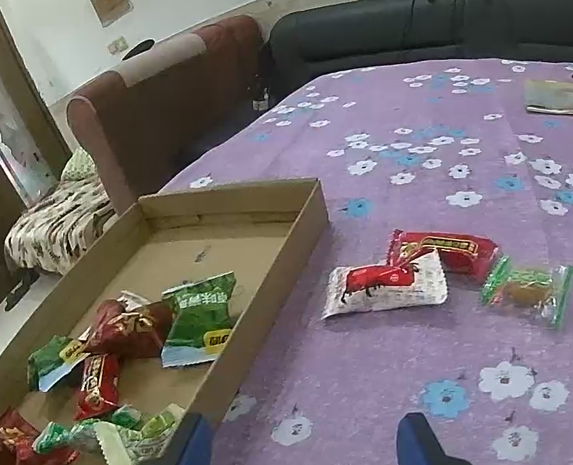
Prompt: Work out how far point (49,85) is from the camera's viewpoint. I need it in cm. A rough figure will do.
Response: approx. 276 centimetres

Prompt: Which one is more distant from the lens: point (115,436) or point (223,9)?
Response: point (223,9)

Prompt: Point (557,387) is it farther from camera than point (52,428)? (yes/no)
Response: no

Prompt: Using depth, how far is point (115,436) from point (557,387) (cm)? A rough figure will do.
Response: approx. 21 centimetres

